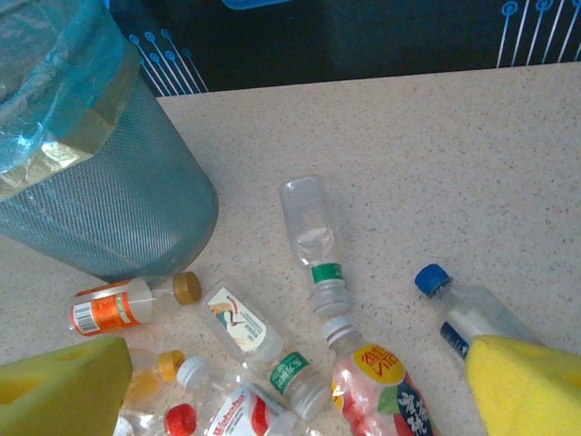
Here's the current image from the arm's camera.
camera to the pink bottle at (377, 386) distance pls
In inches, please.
The pink bottle at (377, 386) sits about 11.3 inches away.

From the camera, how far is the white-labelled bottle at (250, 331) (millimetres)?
Approximately 349 millimetres.

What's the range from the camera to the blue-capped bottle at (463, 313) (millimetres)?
It's about 307 millimetres away.

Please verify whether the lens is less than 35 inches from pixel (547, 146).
yes

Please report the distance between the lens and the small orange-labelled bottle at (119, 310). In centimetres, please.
41.4 centimetres, roughly.

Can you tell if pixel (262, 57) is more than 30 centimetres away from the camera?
yes

